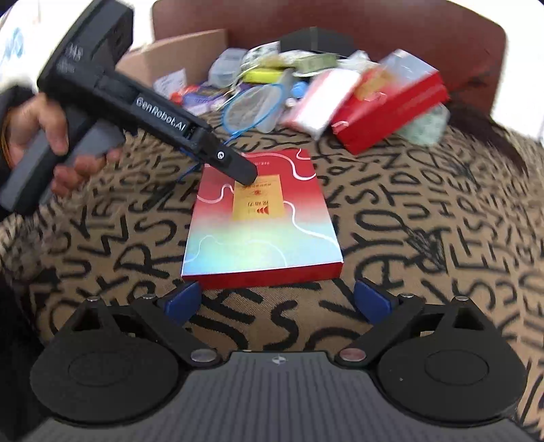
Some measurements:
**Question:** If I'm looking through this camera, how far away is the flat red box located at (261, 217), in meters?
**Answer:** 0.16 m

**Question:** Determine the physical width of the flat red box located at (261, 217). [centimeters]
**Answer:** 9 cm

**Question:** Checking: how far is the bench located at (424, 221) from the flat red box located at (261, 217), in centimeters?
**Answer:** 14 cm

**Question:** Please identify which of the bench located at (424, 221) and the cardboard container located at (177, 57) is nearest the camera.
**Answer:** the bench

